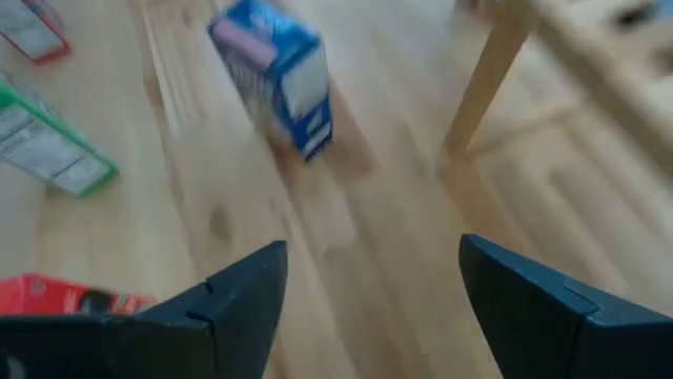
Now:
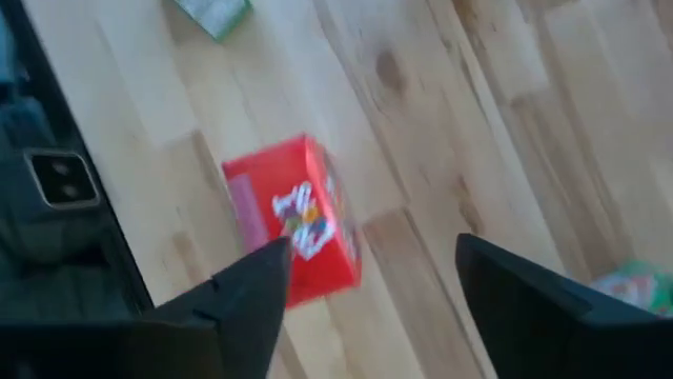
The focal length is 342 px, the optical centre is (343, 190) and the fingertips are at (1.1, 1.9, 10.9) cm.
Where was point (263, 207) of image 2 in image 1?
out of view
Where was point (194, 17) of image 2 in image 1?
[43, 177]
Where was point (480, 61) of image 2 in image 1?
[299, 217]
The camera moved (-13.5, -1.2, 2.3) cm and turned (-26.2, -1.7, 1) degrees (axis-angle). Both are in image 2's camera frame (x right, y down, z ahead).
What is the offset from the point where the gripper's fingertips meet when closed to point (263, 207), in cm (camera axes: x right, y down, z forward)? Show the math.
Same point in image 1: out of view, so can't triangulate
Depth by eye ≈ 14.9 cm
Right of the camera = (x − centre x) × depth ÷ focal length = (263 − 343) × 14.9 ÷ 342 = -3.5 cm
Down from the camera = (y − centre y) × depth ÷ focal length = (207 − 190) × 14.9 ÷ 342 = 0.7 cm
Offset = (right, down, depth) − fingertips = (-3.5, 0.7, 14.9) − (1.1, 1.9, 10.9) = (-4.6, -1.2, 4.0) cm
If I closed now, would that point be between the fingertips? no
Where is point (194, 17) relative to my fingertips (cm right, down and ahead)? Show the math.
Same point in image 1: (43, 177)
Lens distortion: small
Without the rotation = (43, 177) rotated by (26.2, 1.7, -1) degrees = (22, 14)
Disparity in x = 22 − 194 = -172 px
Pixels from centre = 22 − 343 = -321 px
Depth = (focal length × move right − pixels from centre × move ahead) ÷ disparity = (342 × (-13.5) − (-321) × 2.3) ÷ (-172) = (-4617 − (-738.3)) ÷ (-172) = -3878.7 ÷ (-172) = 22.6 cm
Right of the camera ≈ -10.0 cm
Down from the camera ≈ -11.5 cm
Offset = (right, down, depth) − fingertips = (-10.0, -11.5, 22.6) − (1.1, 1.9, 10.9) = (-11.1, -13.4, 11.7) cm
If I closed now, would that point be between the fingertips? no
